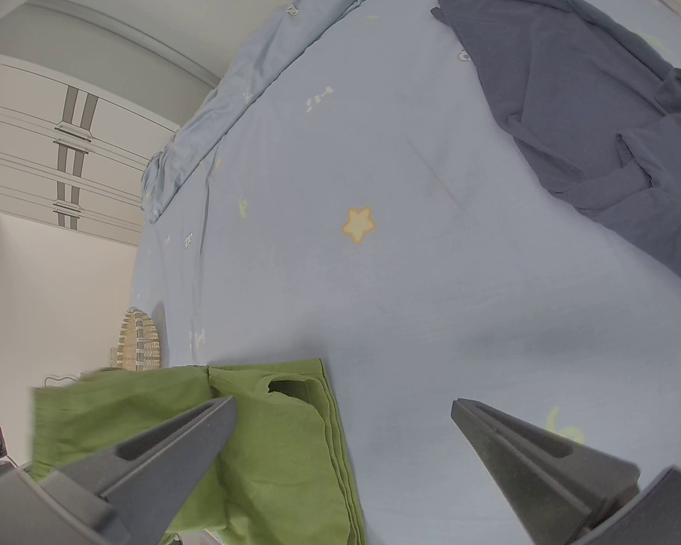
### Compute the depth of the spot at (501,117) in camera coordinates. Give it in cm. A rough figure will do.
15cm

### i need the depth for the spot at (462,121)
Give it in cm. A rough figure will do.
18cm

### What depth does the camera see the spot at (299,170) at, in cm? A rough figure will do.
29cm

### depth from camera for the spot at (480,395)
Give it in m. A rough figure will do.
0.13m

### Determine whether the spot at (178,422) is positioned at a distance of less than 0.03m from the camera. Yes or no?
no

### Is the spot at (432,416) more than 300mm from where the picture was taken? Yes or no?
no

